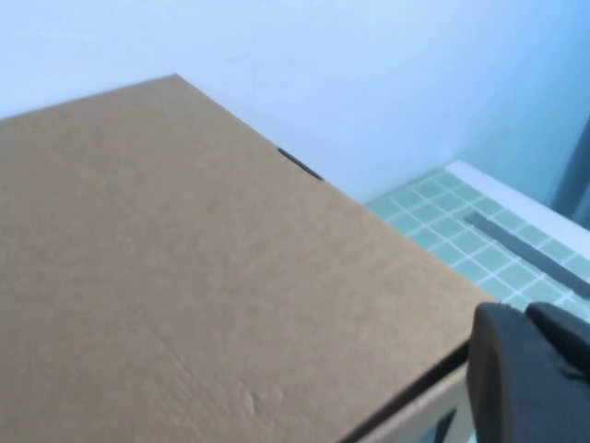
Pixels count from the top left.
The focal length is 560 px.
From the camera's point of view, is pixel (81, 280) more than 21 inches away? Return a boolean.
False
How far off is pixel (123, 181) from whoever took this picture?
16.0 inches.
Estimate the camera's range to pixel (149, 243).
14.0 inches.
